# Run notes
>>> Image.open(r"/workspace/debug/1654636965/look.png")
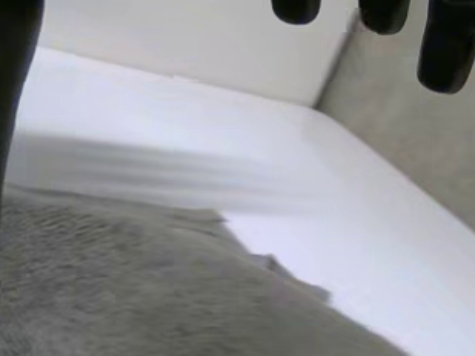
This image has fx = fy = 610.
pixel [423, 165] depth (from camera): 81.0 cm
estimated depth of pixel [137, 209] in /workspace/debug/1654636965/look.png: 47.4 cm
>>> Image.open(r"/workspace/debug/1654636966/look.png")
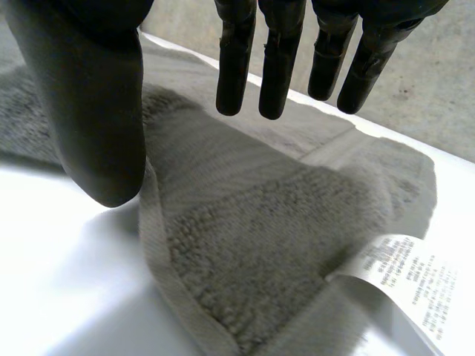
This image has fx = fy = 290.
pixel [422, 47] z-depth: 54.4 cm
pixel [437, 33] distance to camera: 52.6 cm
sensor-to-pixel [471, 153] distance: 53.8 cm
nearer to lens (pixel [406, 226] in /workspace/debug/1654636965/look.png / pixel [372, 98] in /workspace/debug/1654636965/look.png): Pixel [406, 226] in /workspace/debug/1654636965/look.png
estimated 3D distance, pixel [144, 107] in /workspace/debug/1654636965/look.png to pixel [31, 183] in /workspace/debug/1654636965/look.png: 24.5 cm
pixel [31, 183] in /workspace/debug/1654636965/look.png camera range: 45.7 cm
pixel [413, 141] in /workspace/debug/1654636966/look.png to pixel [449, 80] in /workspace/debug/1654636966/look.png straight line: 12.3 cm
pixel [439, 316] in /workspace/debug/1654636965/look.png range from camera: 49.6 cm
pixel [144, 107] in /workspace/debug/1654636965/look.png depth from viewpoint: 68.3 cm
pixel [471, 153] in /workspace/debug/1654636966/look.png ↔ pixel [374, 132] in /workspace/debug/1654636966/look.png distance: 18.1 cm
